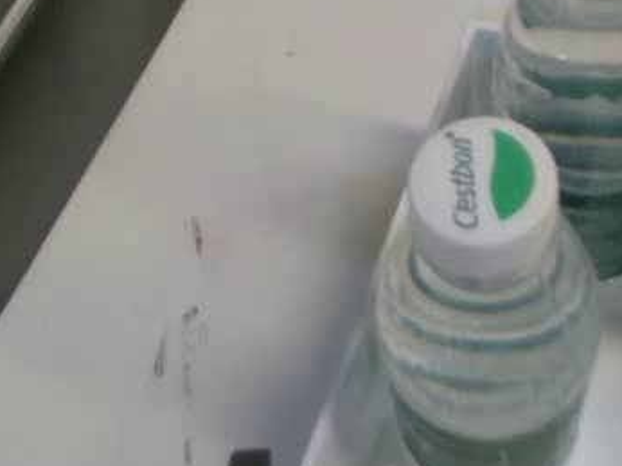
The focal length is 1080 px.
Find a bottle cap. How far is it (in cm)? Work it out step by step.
Location: (484, 175)
Endpoints: (483, 117), (483, 279)
Size in pixels = 279 − 117 = 162 px
Real size ≈ 3.5 cm
Depth = focal length × real size / size in pixels = 1080 × 3.5 / 162 = 23.3 cm
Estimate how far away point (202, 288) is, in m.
0.441
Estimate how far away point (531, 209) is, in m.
0.225
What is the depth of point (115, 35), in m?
0.681
